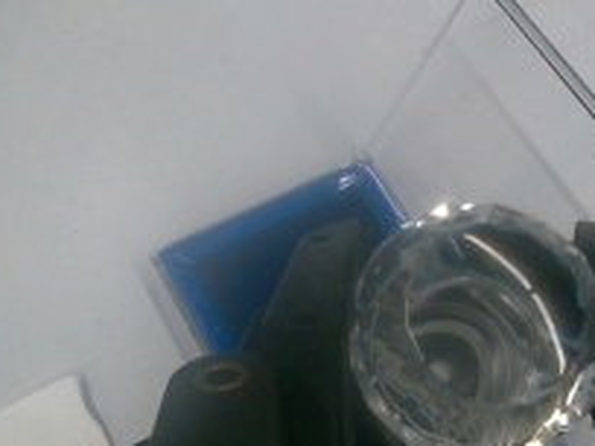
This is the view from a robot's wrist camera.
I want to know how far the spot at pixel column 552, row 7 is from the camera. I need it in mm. About 304 millimetres
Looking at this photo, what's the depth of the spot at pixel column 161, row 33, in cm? About 29.0 centimetres
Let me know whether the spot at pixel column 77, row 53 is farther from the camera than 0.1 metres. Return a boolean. True
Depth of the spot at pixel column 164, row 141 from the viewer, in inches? About 10.5 inches
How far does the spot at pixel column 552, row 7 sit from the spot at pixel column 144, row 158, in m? About 0.207 metres
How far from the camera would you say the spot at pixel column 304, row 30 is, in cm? About 29.3 centimetres
